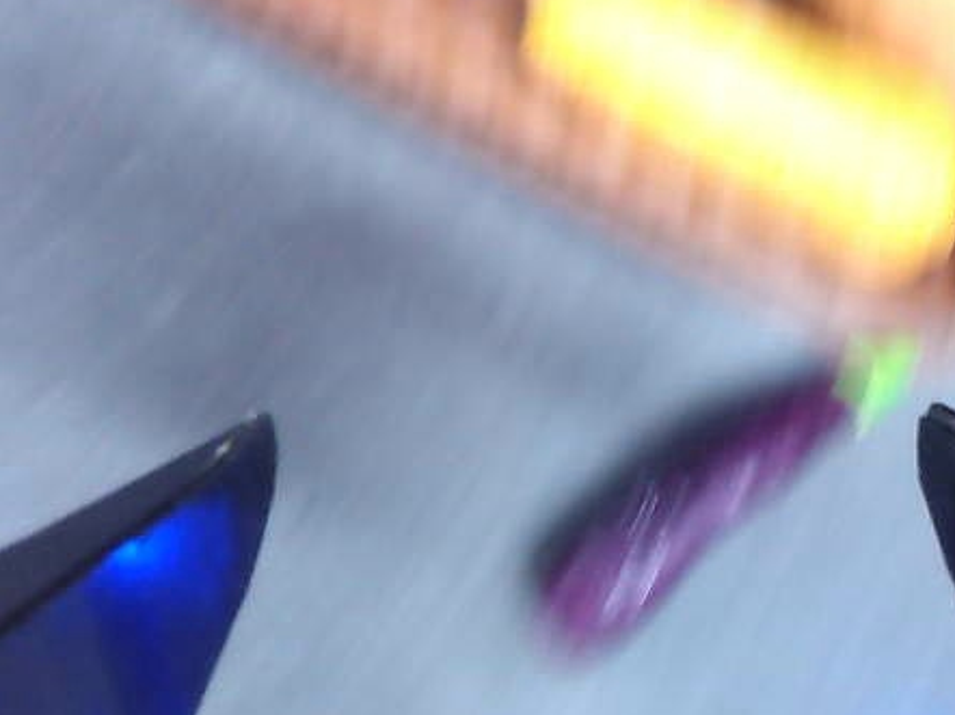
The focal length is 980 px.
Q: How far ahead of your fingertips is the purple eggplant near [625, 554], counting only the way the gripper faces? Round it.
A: Estimated 16 cm.
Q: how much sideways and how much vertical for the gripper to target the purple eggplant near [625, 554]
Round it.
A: Shift 1 cm to the right and 14 cm down.
